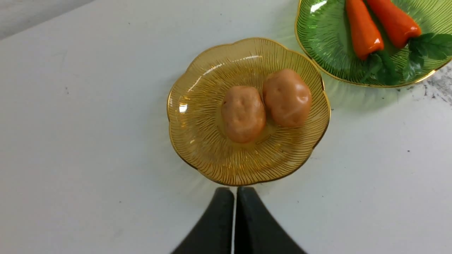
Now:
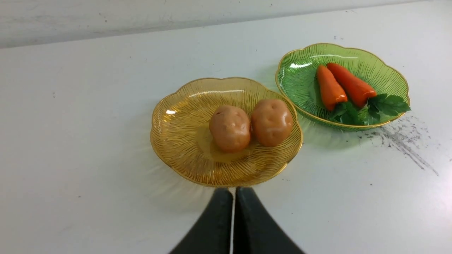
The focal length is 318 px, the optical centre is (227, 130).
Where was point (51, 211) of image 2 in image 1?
[98, 218]
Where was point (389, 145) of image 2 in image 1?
[433, 96]
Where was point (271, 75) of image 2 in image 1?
[291, 16]
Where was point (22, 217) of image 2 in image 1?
[76, 227]
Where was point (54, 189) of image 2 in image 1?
[95, 196]
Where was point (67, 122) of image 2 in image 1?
[87, 120]
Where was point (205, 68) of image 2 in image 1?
[214, 23]
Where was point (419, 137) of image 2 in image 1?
out of view
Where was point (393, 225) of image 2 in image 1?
[432, 195]
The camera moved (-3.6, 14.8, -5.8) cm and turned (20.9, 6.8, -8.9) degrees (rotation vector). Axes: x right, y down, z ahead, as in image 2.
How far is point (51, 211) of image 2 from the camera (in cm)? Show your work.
Match in image 1: (98, 218)
Lens distortion: small
Corrected for the turn = (98, 218) rotated by (-20.9, -6.8, 8.9) degrees = (-5, 343)
Parallax in y = 343 - 211 = 132 px
Pixels from centre = 343 - 130 = 213 px
Depth = (focal length * move down - pixels from centre * move ahead) / parallax = (318 * 14.8 - 213 * (-5.8)) / 132 = (4706.4 - (-1235.4)) / 132 = 5941.8 / 132 = 45.0 cm
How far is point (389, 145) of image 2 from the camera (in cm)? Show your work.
Match in image 1: (433, 96)
Lens distortion: small
Corrected for the turn = (433, 96) rotated by (-20.9, -6.8, 8.9) degrees = (384, 241)
Parallax in y = 241 - 145 = 96 px
Pixels from centre = 241 - 130 = 111 px
Depth = (focal length * move down - pixels from centre * move ahead) / parallax = (318 * 14.8 - 111 * (-5.8)) / 96 = (4706.4 - (-643.8)) / 96 = 5350.2 / 96 = 55.7 cm
